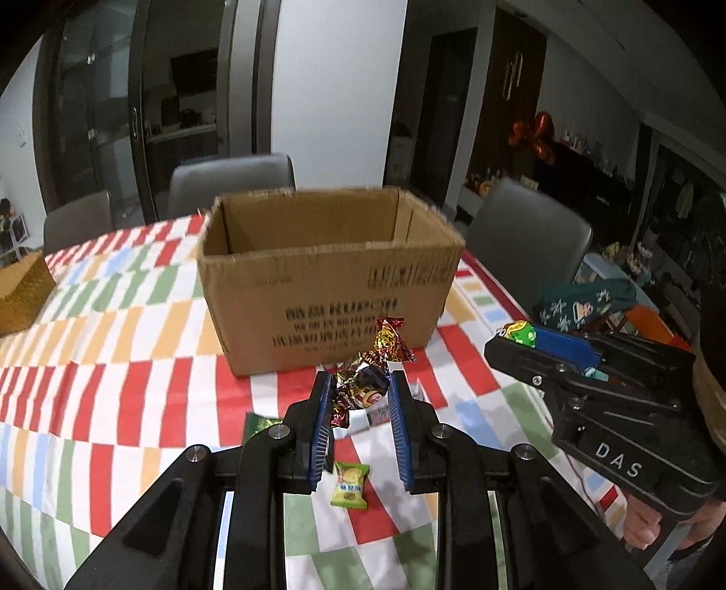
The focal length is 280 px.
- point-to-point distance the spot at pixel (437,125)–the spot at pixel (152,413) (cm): 338.3
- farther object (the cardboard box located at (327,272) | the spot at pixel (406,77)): spot at pixel (406,77)
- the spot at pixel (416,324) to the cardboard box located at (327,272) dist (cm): 12.4
